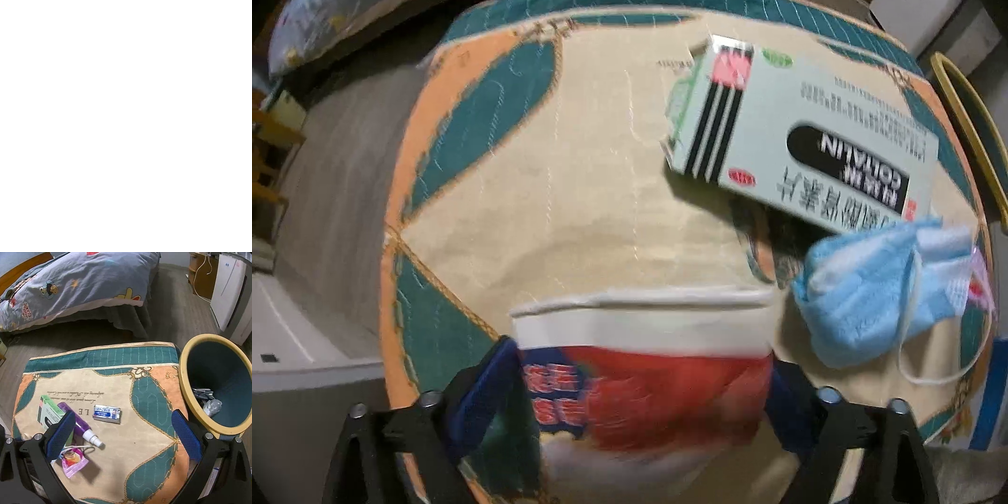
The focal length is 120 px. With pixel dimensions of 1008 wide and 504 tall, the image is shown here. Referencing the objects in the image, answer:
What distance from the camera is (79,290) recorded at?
33.0cm

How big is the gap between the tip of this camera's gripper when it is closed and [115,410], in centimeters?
9.7

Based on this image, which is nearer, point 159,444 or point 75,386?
point 159,444

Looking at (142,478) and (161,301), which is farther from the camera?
(161,301)

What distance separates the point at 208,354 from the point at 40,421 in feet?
1.59

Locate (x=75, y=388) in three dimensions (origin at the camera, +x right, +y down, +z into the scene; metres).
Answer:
(-0.122, 0.025, 0.268)

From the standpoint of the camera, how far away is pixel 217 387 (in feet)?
1.15

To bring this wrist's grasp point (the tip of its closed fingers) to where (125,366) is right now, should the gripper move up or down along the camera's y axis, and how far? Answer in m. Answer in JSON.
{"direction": "up", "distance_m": 0.064}

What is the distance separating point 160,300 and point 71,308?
0.72m

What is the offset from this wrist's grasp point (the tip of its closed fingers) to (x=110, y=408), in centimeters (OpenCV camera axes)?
(-2.8, 2.2, 9.6)

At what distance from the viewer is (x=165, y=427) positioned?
20.0cm

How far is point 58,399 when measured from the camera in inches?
10.26

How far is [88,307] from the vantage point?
1.249 feet

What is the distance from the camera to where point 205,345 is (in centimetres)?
26.1

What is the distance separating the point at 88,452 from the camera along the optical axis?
19.7 centimetres

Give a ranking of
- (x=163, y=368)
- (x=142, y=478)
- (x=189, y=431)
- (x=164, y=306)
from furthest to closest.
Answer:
(x=164, y=306), (x=163, y=368), (x=142, y=478), (x=189, y=431)

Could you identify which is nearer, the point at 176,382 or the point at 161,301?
the point at 176,382

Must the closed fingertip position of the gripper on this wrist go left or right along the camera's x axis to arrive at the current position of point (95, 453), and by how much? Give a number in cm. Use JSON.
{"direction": "left", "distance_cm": 5.8}

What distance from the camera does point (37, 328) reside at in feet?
2.27

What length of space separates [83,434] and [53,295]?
1.970ft

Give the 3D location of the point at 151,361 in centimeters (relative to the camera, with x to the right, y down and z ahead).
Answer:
(5.8, -3.9, 26.7)

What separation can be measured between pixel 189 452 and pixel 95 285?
44.9cm

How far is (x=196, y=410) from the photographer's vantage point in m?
0.18

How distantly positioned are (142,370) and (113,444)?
165mm

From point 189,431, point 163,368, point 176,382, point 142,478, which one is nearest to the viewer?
point 189,431

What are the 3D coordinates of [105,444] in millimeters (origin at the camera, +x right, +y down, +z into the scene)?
(-39, 129, 202)

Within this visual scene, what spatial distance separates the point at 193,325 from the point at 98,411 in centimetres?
74.6
